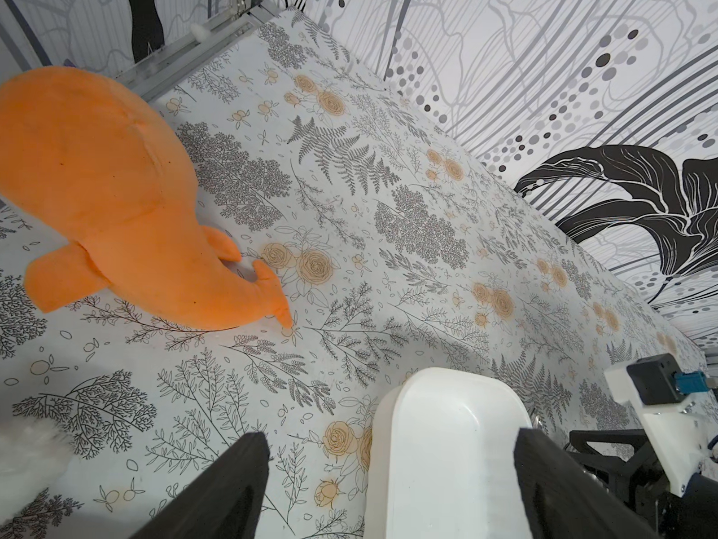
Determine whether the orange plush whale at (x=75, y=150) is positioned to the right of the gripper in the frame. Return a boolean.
False
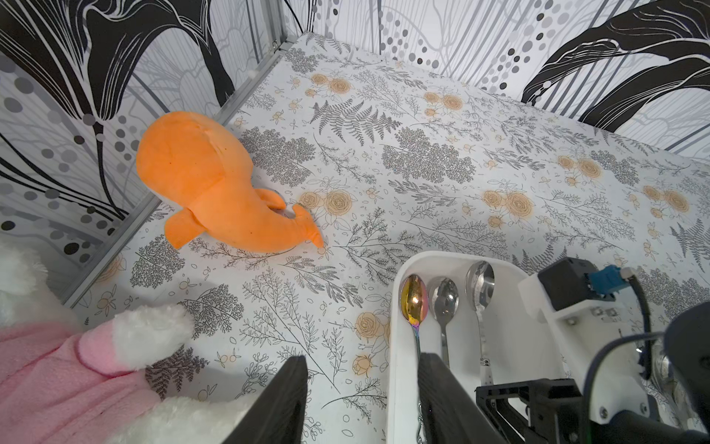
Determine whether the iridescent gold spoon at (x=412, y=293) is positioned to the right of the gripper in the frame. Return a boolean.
True
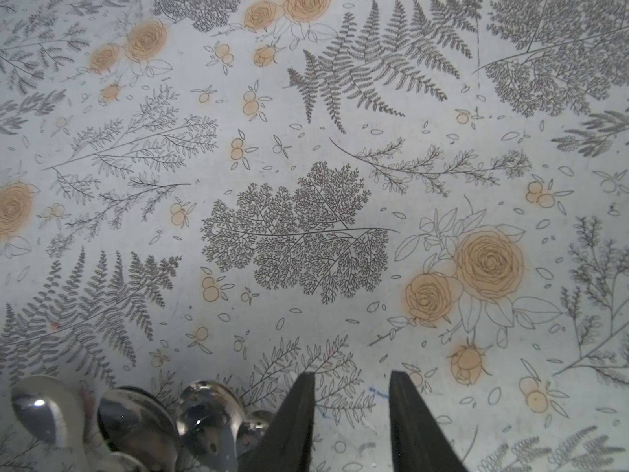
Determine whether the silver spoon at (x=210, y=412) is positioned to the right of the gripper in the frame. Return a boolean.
False
